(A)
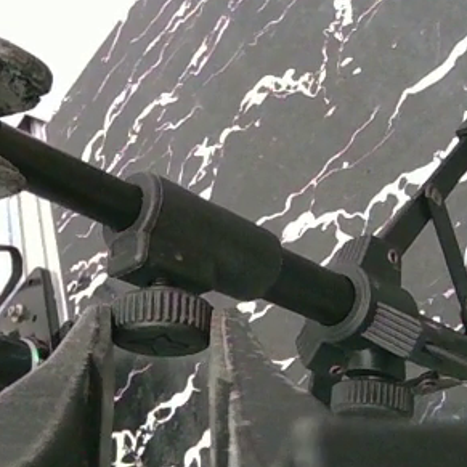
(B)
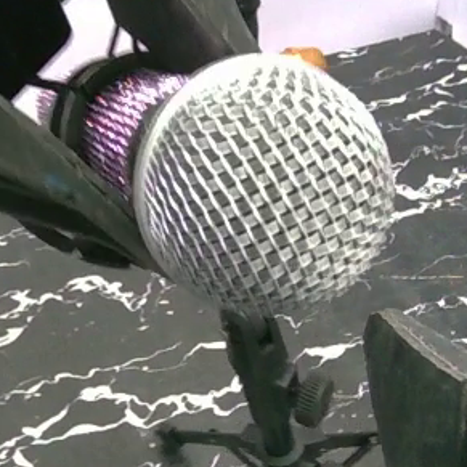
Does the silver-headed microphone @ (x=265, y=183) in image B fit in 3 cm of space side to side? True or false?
false
